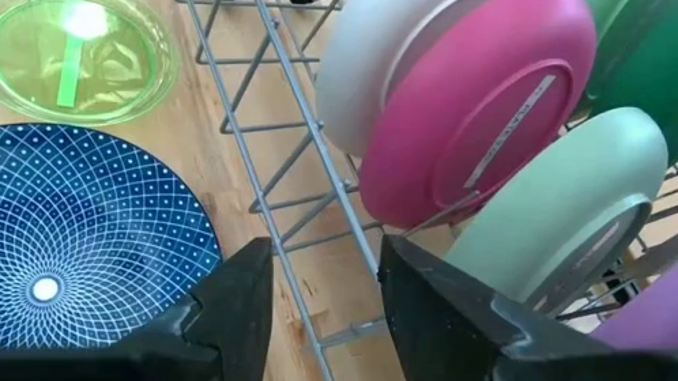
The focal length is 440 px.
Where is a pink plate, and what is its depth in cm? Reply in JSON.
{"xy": [483, 100], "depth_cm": 25.6}
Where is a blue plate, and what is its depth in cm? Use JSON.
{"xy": [36, 236], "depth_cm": 27.4}
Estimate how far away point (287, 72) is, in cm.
23.9
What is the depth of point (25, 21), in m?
0.35
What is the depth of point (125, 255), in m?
0.29
